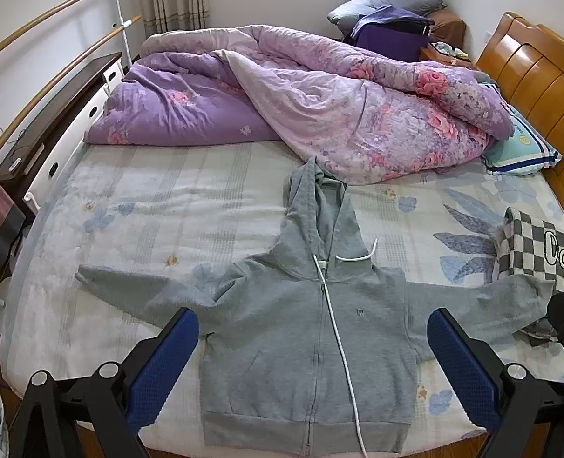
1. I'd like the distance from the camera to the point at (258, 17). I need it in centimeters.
About 245.1 cm from the camera.
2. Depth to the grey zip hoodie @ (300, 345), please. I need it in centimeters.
I'd estimate 57.1 cm.
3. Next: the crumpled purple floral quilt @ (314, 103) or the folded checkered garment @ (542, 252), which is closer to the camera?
It's the folded checkered garment.
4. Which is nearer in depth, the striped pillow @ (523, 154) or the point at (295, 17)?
The striped pillow @ (523, 154) is closer to the camera.
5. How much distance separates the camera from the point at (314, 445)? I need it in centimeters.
Its depth is about 45.1 cm.
